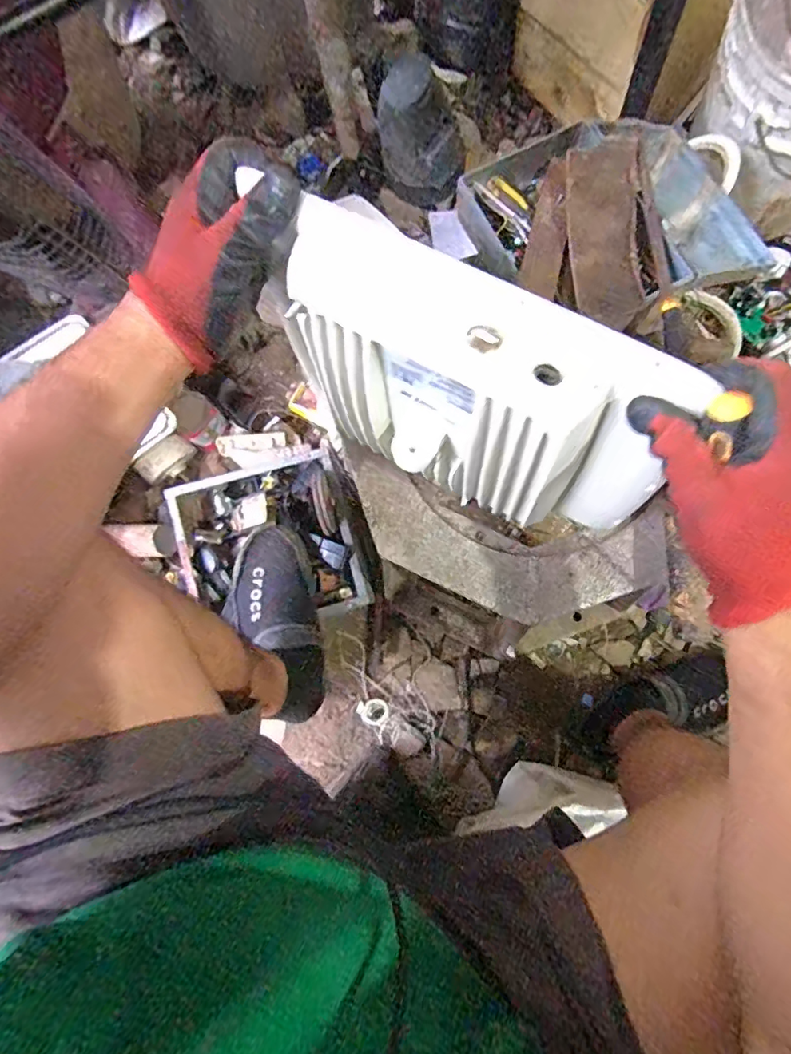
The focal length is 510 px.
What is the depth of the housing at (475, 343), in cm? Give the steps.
Edges: (298, 206), (715, 398)
Actual span ≈ 34.3 cm
Span in the image = √((715 - 298)² + (398 - 206)²) = 459 px
Distance = focal length × actual span / span in the image = 510 × 34.3 / 459 = 38.1 cm
